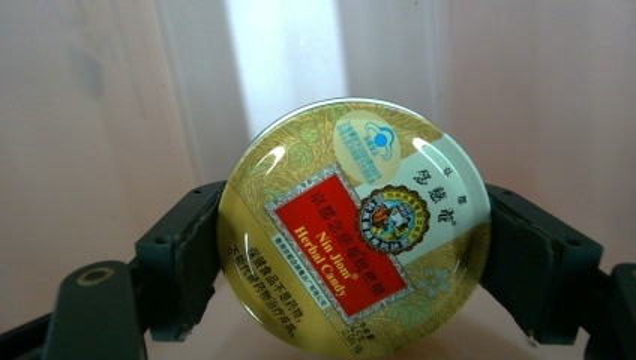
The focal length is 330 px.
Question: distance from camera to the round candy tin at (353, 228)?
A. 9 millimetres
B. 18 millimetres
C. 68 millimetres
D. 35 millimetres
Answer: C.

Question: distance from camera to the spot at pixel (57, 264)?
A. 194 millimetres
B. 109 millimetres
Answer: A.

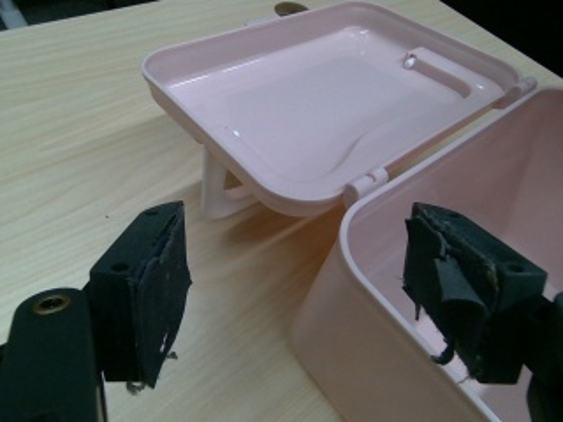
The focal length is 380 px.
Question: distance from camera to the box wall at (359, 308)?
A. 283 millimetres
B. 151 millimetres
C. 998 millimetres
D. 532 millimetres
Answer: B.

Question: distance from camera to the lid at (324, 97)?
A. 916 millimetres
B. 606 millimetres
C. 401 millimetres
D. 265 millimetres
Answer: D.

